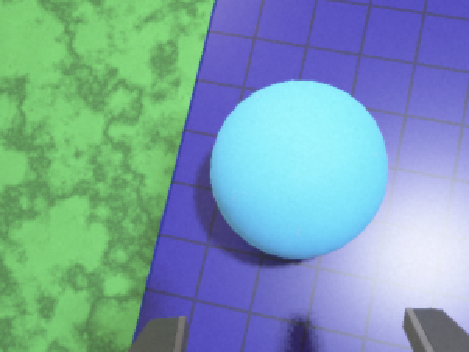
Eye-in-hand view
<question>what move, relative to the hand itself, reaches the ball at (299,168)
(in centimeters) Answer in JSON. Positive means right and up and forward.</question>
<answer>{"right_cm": 0.5, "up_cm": 2.0, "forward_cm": 4.4}</answer>
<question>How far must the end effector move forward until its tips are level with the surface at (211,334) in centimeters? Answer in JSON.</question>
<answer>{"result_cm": 6.5}</answer>
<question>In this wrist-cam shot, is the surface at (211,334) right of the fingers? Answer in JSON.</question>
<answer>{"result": false}</answer>
